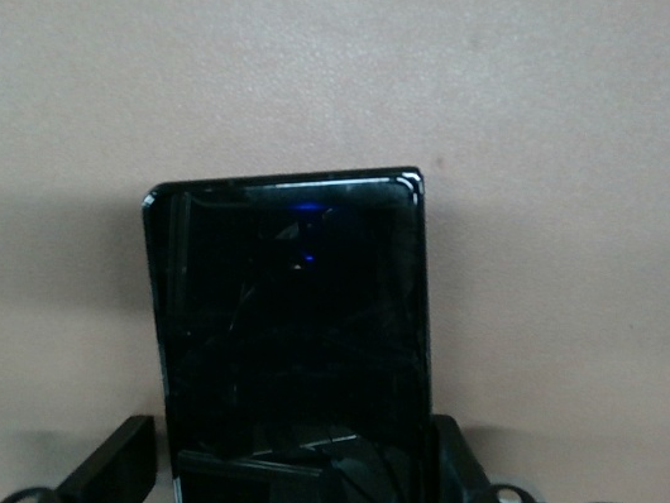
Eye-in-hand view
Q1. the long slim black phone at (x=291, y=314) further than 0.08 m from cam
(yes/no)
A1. Yes

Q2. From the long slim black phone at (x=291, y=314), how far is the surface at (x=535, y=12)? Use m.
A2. Straight-line distance, the long slim black phone at (x=291, y=314) to the surface at (x=535, y=12): 0.10 m.

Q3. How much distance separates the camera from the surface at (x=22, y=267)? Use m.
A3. Seen from the camera, the surface at (x=22, y=267) lies at a depth of 0.13 m.

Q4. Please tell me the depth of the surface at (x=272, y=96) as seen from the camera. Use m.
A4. From where the picture was taken, the surface at (x=272, y=96) is about 0.12 m away.

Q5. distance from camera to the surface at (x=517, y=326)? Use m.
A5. From the viewpoint of this photo, the surface at (x=517, y=326) is 0.14 m away.

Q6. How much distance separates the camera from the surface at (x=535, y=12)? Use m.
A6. The surface at (x=535, y=12) sits 0.12 m from the camera.

